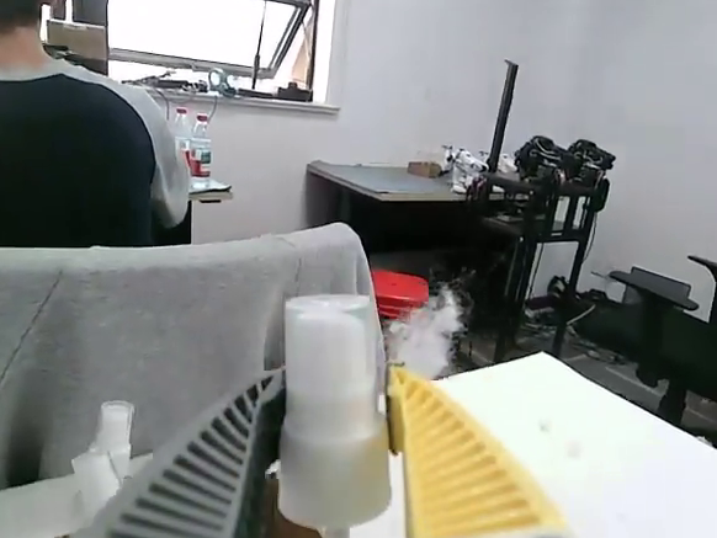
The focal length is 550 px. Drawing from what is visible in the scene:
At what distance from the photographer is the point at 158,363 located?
463 mm

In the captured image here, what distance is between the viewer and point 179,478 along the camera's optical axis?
87mm

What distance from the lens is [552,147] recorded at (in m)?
1.918

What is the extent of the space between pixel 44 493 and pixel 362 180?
1.719 metres

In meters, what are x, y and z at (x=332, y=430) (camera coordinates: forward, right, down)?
(0.110, -0.005, 0.032)

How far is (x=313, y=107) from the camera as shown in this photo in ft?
7.214

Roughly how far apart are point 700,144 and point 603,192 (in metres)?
0.590

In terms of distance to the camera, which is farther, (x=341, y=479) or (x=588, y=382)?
(x=588, y=382)

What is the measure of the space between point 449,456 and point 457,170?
213.6 cm

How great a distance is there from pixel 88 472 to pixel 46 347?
0.176 m

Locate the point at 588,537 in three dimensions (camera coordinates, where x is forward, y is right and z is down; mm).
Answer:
(463, 189, 221)

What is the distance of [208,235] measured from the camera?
217.0 centimetres

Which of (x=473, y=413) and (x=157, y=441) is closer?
(x=157, y=441)

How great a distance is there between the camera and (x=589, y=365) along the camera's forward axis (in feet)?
7.255

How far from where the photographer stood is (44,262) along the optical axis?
399mm

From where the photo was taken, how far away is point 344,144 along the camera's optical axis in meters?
2.307

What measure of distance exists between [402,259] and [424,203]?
9.71 inches

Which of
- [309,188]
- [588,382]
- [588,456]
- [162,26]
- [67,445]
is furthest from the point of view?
[309,188]

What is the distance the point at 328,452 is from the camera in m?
0.110

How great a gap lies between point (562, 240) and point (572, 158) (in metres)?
0.298

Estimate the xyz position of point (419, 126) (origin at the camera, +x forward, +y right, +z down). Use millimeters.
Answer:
(2440, 268, -627)

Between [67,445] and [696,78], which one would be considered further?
[696,78]

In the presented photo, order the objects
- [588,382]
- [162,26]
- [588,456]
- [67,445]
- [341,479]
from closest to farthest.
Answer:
[341,479] → [67,445] → [588,456] → [588,382] → [162,26]
